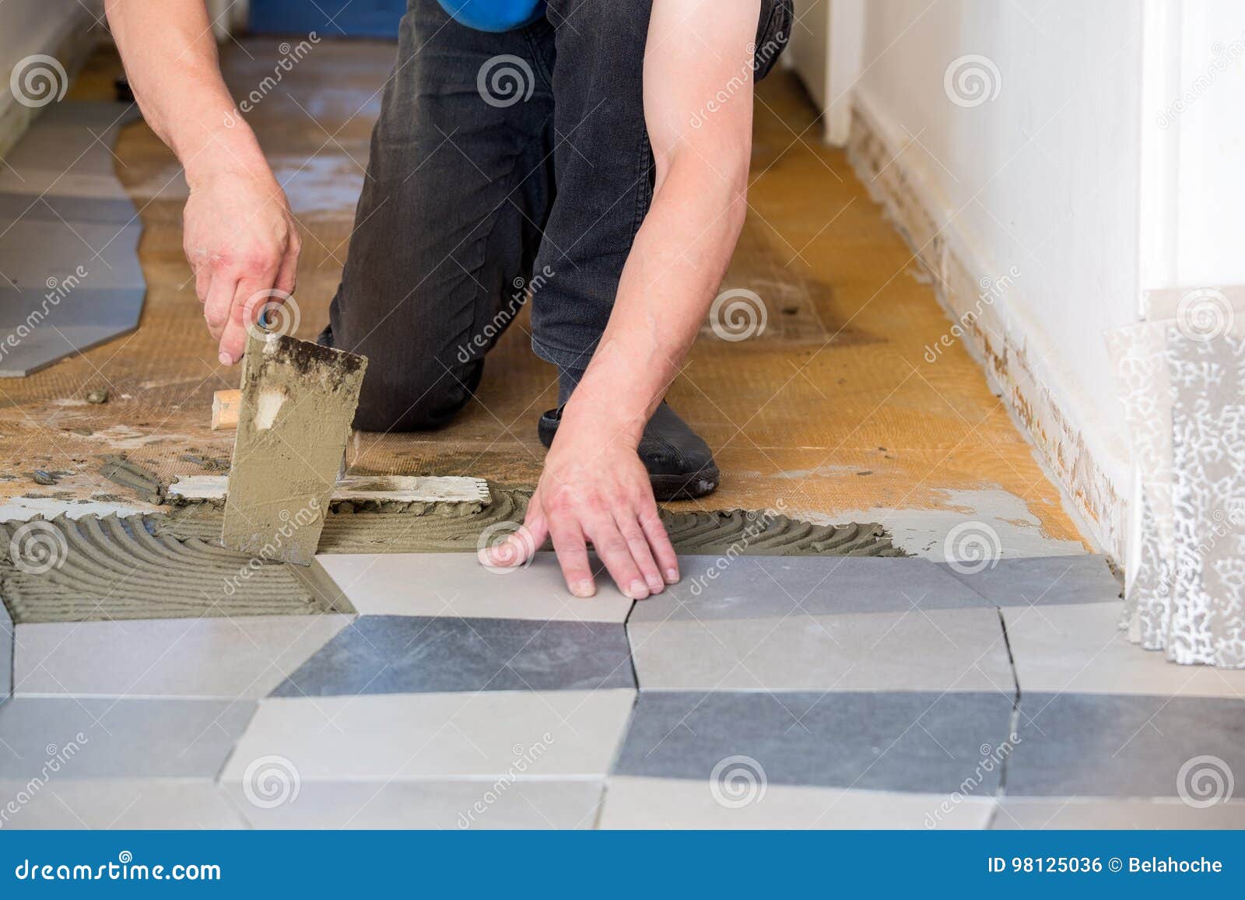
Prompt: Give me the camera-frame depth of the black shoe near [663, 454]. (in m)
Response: About 1.5 m

